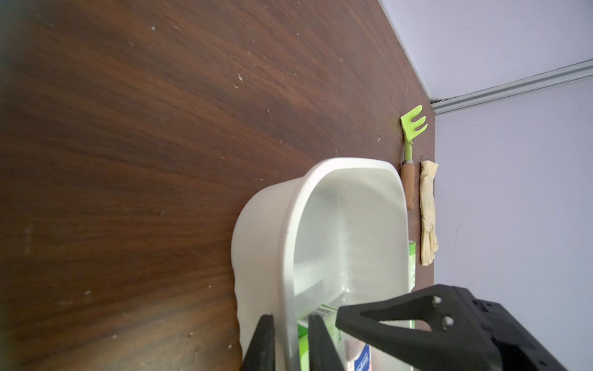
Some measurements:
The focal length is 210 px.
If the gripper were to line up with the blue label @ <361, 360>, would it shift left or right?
Right.
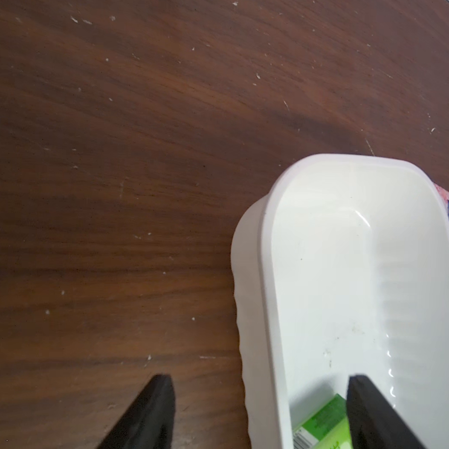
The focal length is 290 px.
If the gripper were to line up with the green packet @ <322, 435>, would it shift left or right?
Right.
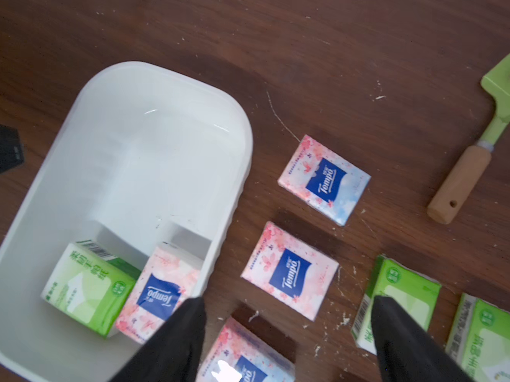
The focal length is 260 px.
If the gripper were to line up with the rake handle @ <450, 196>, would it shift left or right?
Right.
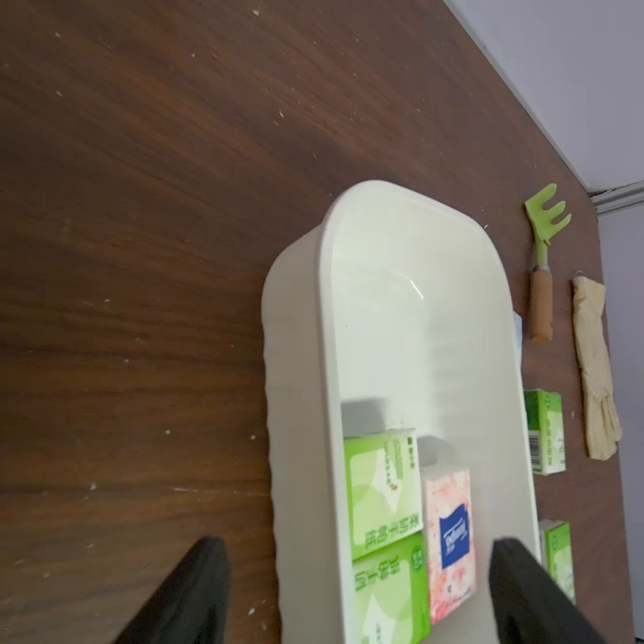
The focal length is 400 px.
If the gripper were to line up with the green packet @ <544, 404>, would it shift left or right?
Right.
